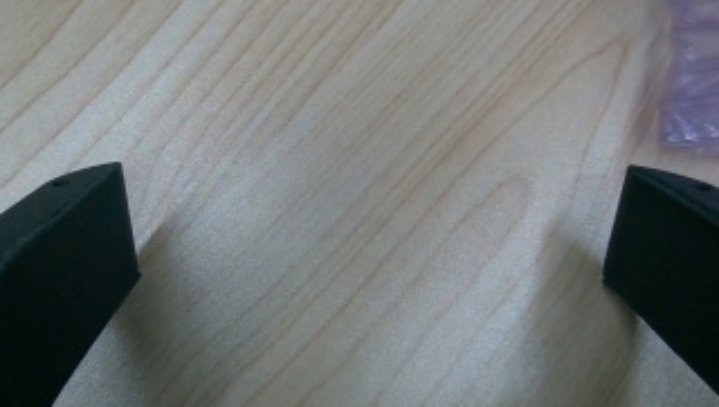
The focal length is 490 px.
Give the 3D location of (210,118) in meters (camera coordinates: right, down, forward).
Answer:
(-0.034, -0.019, 0.108)

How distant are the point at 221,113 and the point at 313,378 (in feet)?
0.197

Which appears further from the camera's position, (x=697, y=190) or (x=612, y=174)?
(x=612, y=174)

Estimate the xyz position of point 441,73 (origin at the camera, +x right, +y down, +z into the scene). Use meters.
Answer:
(0.019, -0.031, 0.116)

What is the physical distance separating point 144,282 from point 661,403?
10.0cm

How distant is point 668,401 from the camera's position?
0.308ft

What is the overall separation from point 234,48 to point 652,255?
9.6cm

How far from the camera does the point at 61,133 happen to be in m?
0.105

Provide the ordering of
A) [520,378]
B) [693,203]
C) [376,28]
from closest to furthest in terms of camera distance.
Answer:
[693,203], [520,378], [376,28]

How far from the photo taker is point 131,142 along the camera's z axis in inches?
4.13

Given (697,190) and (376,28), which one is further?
(376,28)

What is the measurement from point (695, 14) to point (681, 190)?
0.078 meters

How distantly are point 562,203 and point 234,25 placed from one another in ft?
0.285

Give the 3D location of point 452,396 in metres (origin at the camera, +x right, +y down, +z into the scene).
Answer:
(0.017, 0.035, 0.092)

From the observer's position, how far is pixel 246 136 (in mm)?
107

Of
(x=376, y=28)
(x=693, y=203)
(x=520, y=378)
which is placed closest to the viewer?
(x=693, y=203)

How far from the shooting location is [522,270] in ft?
0.330

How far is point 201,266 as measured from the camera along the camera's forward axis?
0.097 meters

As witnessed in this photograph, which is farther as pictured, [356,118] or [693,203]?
[356,118]

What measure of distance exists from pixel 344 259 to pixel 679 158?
0.256 ft

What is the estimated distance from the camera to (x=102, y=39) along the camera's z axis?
4.49 inches

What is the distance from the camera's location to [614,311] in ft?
0.325

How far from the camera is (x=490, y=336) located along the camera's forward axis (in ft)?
0.314
